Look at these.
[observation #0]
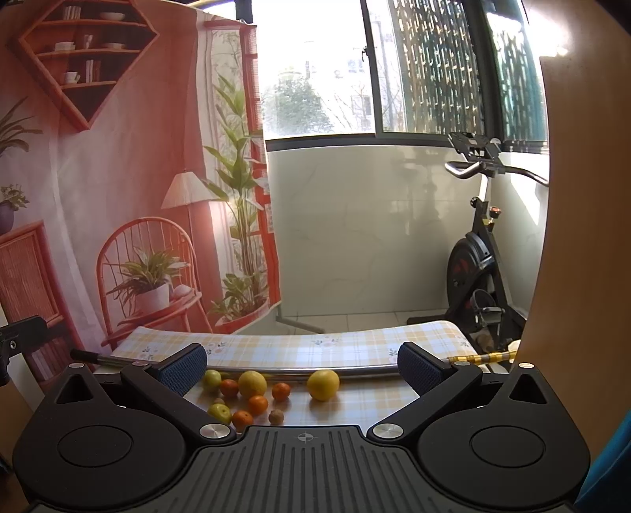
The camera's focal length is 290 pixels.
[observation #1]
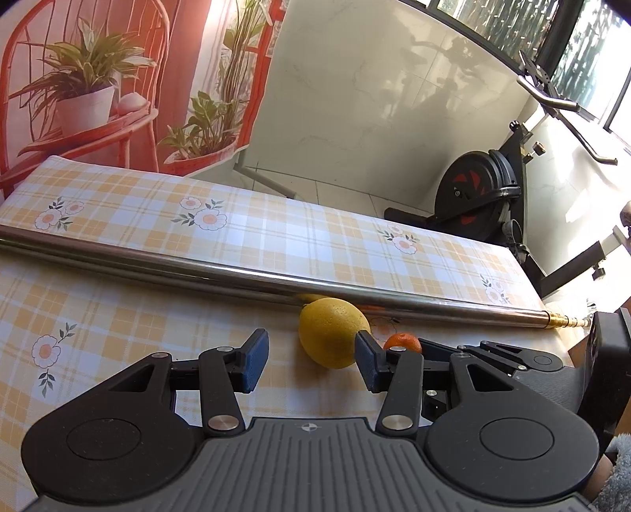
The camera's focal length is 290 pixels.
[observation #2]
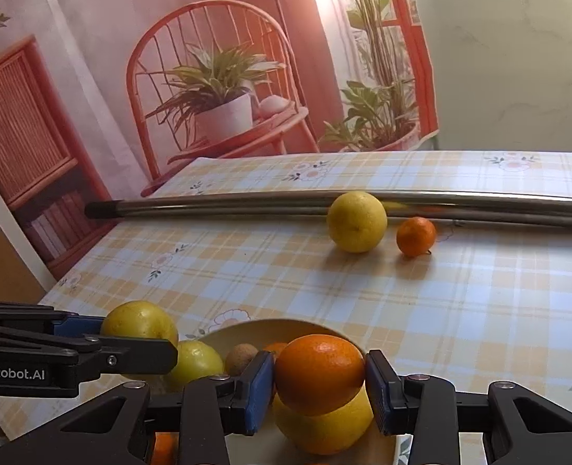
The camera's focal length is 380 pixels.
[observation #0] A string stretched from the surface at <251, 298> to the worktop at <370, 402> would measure 973 mm.
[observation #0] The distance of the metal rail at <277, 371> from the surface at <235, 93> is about 1159 mm.
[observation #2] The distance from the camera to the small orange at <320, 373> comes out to 124 mm.
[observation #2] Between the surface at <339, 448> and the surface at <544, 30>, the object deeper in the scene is the surface at <544, 30>.
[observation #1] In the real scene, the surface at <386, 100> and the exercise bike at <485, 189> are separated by 581 mm, point to point.
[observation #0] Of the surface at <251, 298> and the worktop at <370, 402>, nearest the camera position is the worktop at <370, 402>.
